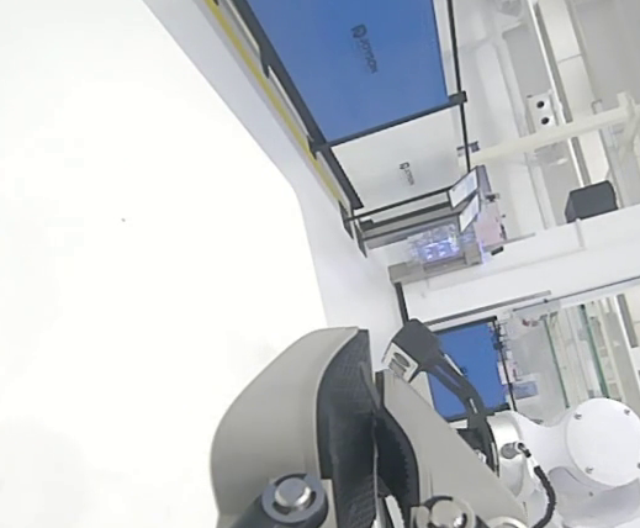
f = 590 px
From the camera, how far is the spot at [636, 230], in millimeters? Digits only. 3074
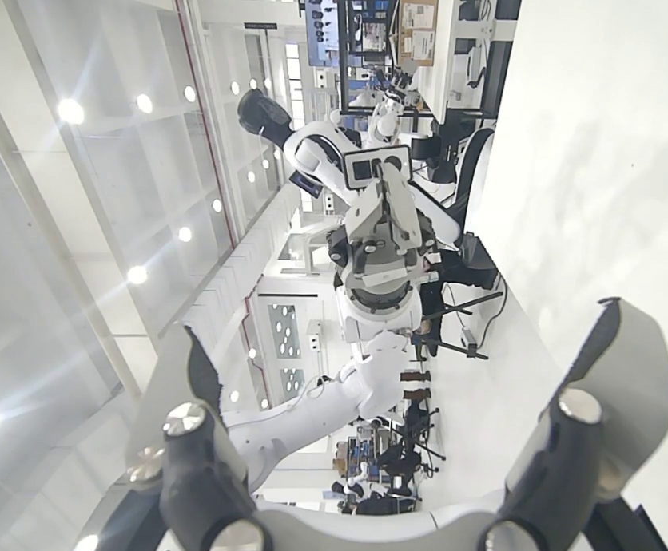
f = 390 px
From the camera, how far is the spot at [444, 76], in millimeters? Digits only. 1371
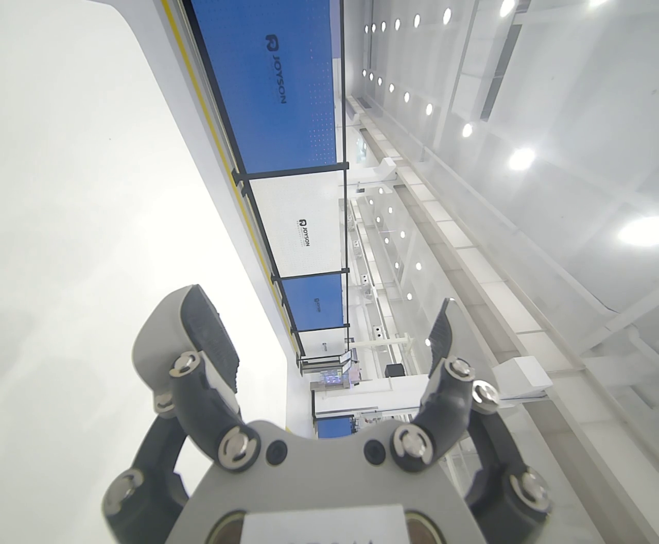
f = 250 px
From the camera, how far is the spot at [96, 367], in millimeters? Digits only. 206
